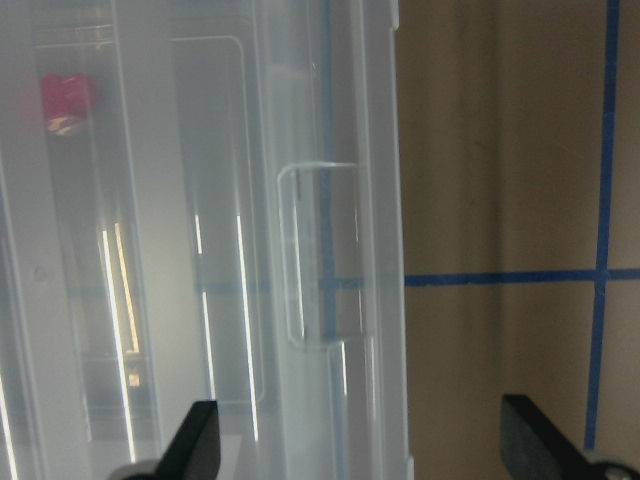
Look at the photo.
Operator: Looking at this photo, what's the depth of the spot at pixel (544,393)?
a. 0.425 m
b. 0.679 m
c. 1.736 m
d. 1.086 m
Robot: a.
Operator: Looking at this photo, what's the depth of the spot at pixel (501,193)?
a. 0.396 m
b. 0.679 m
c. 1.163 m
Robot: a.
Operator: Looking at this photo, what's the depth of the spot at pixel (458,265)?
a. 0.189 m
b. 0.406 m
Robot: b.
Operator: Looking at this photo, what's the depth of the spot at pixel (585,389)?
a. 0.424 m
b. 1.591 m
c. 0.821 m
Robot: a.
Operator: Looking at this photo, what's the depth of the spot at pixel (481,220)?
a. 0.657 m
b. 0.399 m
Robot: b.
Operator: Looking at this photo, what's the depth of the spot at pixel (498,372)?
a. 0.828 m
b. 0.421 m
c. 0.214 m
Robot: b.
